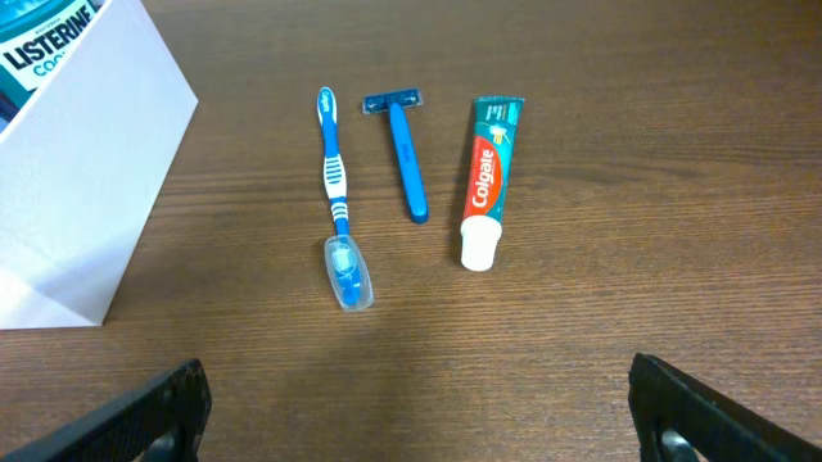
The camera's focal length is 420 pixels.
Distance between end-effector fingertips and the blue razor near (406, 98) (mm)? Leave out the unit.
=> 245
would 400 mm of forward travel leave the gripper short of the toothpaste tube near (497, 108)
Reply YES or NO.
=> NO.
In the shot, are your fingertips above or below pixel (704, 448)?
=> Above.
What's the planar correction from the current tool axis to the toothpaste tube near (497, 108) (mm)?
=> 60 right, 29 up
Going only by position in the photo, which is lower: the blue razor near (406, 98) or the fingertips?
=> The fingertips.
